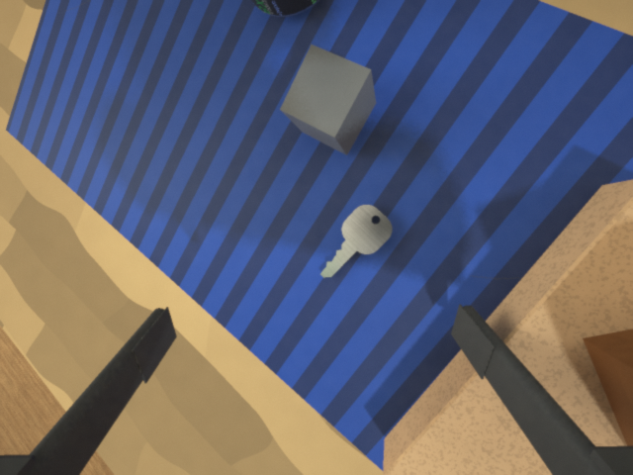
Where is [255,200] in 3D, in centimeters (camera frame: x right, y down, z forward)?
(-3.3, -2.0, 13.6)

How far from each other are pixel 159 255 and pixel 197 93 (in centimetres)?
9.8

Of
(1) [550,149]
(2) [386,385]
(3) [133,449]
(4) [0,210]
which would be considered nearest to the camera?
(1) [550,149]

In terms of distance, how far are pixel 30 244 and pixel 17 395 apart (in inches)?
82.10

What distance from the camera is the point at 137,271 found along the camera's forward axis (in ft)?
0.54

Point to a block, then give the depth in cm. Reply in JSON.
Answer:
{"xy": [330, 99], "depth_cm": 9.5}

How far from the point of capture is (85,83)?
0.17m

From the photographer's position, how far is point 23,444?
142.3 centimetres

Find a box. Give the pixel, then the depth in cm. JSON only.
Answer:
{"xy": [547, 342], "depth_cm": 8.4}

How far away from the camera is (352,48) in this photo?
0.12 meters

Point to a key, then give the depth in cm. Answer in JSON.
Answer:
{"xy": [360, 237], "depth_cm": 11.7}

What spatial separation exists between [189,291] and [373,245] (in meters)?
0.11

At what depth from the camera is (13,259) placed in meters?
0.20

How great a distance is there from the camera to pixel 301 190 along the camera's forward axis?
0.13 meters

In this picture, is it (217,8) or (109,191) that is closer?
(217,8)

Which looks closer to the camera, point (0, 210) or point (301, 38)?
point (301, 38)

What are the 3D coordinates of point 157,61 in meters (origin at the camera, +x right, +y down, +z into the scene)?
(-0.094, -0.104, 0.151)

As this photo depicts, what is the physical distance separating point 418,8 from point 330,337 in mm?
154

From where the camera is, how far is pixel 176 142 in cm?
15.0

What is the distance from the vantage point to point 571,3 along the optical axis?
9.4 centimetres
